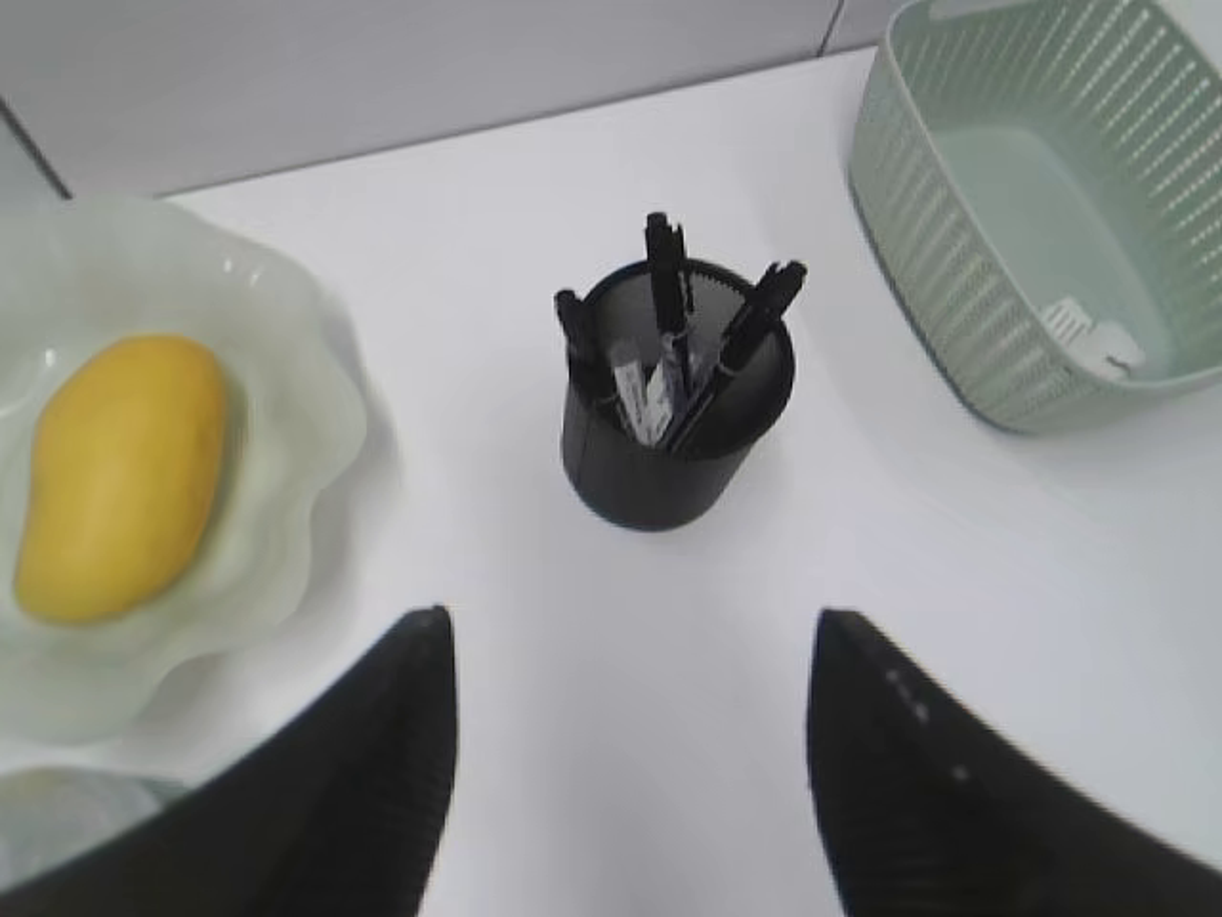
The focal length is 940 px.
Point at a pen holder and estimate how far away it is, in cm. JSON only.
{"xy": [646, 488], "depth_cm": 35.2}
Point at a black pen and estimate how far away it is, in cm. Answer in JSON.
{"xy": [757, 316], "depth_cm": 33.1}
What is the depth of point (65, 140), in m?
0.394
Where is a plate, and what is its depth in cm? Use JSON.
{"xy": [96, 272], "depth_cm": 38.2}
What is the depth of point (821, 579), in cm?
40.6
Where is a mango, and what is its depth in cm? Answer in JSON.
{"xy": [128, 440], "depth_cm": 34.6}
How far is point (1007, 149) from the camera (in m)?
0.511
